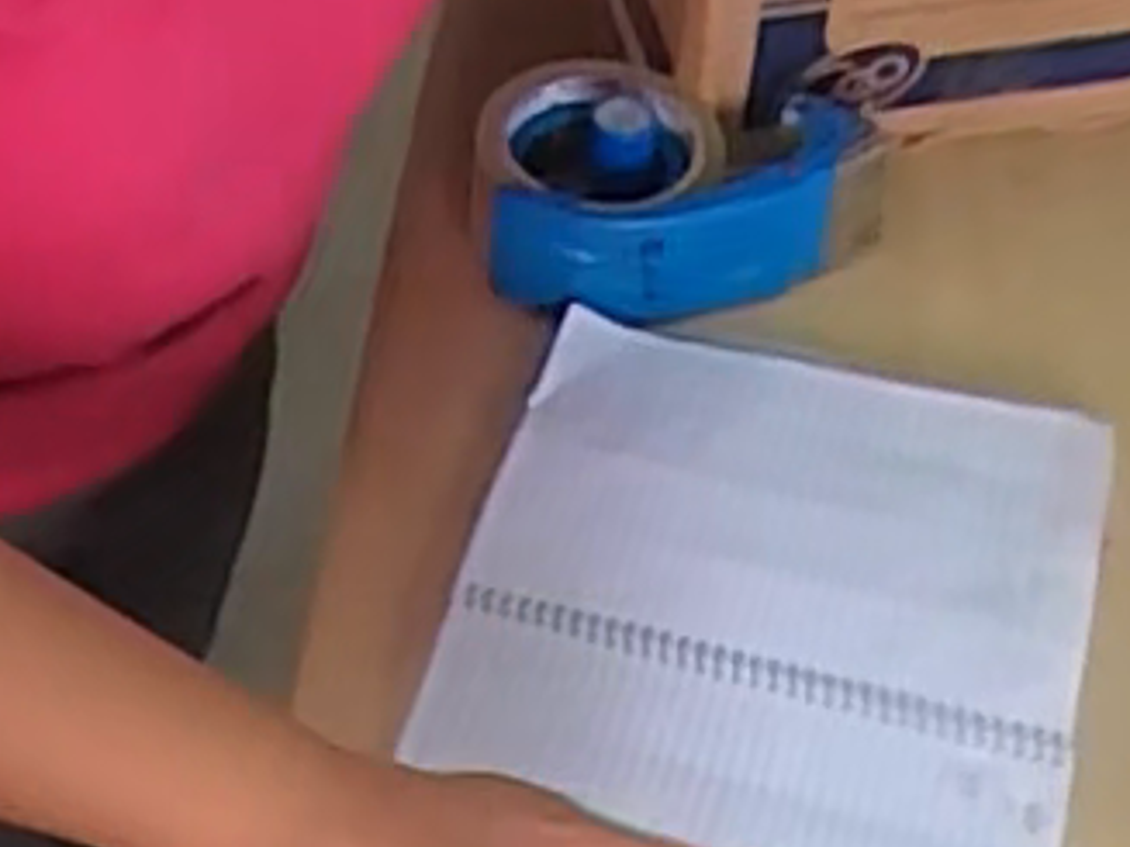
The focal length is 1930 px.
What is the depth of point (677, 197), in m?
0.732
